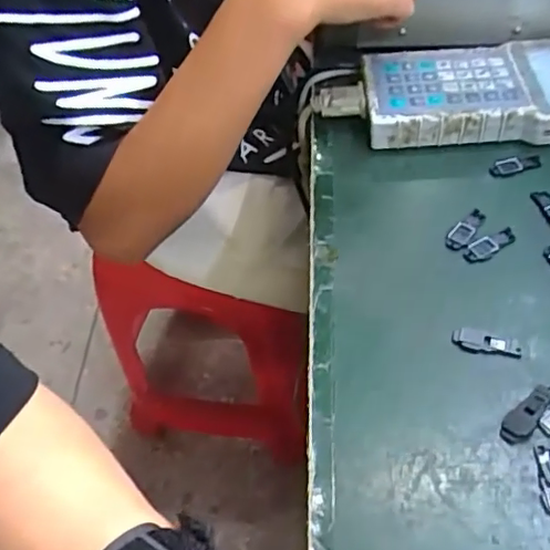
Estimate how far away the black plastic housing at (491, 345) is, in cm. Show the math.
Endpoints: (451, 336), (522, 350)
True size ≈ 4.3 cm
Apparent size = √((522 - 451)² + (350 - 336)²) = 72 px
Focal length ≈ 630 px
Depth = focal length · true size / apparent size = 630 · 4.3 / 72 = 37.6 cm
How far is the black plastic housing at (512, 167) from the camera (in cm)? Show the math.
Endpoints: (489, 172), (540, 160)
True size ≈ 4.0 cm
Apparent size = √((540 - 489)² + (172 - 160)²) = 52 px
Depth = focal length · true size / apparent size = 630 · 4.0 / 52 = 48.5 cm
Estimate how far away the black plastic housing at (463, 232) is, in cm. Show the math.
Endpoints: (482, 213), (447, 248)
True size ≈ 3.4 cm
Apparent size = √((482 - 447)² + (248 - 213)²) = 49 px
Depth = focal length · true size / apparent size = 630 · 3.4 / 49 = 43.7 cm
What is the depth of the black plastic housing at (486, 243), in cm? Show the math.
Endpoints: (464, 258), (513, 233)
True size ≈ 3.8 cm
Apparent size = √((513 - 464)² + (258 - 233)²) = 55 px
Depth = focal length · true size / apparent size = 630 · 3.8 / 55 = 43.5 cm
